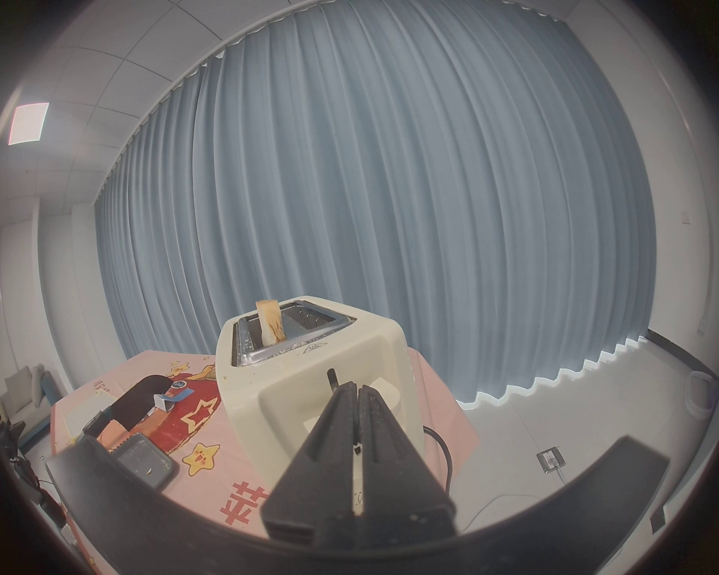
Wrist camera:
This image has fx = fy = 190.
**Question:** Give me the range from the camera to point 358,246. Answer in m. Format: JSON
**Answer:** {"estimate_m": 0.867}

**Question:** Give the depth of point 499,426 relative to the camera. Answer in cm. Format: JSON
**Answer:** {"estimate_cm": 73.0}

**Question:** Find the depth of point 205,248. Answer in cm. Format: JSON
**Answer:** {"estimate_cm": 94.0}

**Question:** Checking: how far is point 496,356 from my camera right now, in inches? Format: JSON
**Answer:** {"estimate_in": 34.6}

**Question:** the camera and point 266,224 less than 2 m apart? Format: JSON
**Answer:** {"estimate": true}

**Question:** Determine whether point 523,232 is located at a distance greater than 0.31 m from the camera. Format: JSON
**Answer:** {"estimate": true}

